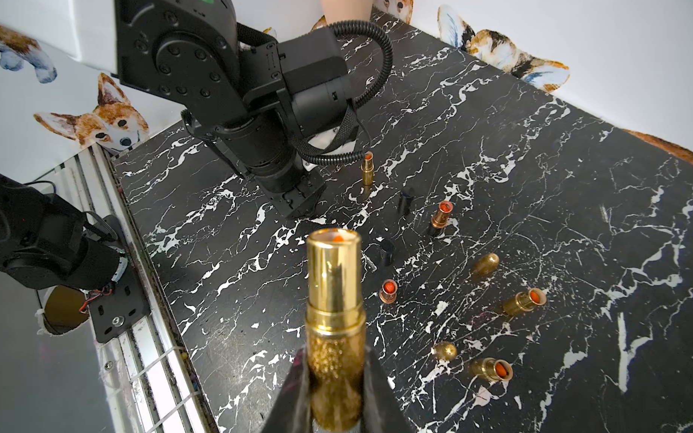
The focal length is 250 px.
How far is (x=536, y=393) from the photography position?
276 mm

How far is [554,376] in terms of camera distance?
0.28m

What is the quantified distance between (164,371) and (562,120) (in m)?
0.69

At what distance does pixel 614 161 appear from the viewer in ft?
1.29

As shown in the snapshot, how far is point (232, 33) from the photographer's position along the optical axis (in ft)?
0.49

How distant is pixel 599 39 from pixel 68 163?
98.7 cm

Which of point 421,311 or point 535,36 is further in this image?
point 535,36

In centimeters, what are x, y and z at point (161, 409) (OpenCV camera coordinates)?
(-22.2, 21.6, 29.5)

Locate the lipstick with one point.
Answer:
(334, 285)

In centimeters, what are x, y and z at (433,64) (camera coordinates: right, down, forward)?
(18.0, -29.7, 53.3)

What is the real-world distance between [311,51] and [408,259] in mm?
262

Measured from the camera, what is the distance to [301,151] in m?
0.24

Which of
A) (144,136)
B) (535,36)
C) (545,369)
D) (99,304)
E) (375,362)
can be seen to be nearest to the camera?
(375,362)

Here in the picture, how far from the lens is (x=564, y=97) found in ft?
1.56

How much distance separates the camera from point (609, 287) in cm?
31.6

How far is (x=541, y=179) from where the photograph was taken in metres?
0.39

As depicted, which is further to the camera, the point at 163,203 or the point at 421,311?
the point at 163,203

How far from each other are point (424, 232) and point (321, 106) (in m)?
0.24
